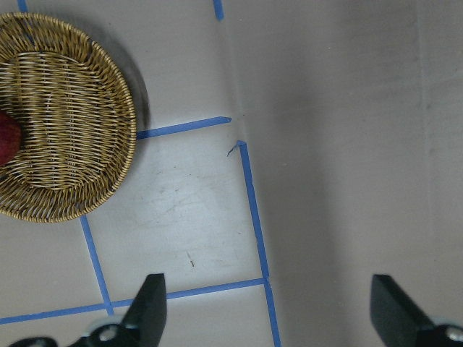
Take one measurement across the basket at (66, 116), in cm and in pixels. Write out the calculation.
Physical size ~ 23.5 cm
Edge pixels: (68, 24), (68, 220)
Size in pixels = 220 - 24 = 196 px
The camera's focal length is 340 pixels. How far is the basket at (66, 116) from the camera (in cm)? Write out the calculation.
Distance = focal length * physical size / size in pixels = 340 * 23.5 / 196 = 40.8 cm
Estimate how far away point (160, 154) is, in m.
0.451
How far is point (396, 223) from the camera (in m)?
0.465
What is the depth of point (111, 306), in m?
0.503
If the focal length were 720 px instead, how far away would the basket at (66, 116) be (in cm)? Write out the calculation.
Distance = focal length * physical size / size in pixels = 720 * 23.5 / 196 = 86.3 cm
